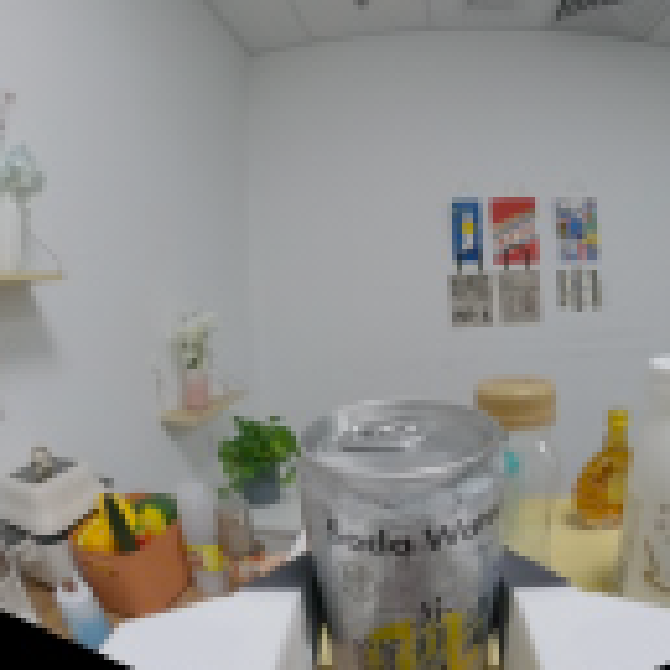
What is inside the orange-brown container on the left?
Yellow and green items that look like fruit or vegetables are in the orange-brown container.

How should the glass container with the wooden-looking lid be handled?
Gently, since glass can break

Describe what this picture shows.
A silver soda water can is held up close by a gripper in a white-walled room, with bottles, a leafy green plant, wall shelves with flowers and colorful posters behind it.

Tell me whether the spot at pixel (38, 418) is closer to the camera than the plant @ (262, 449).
yes

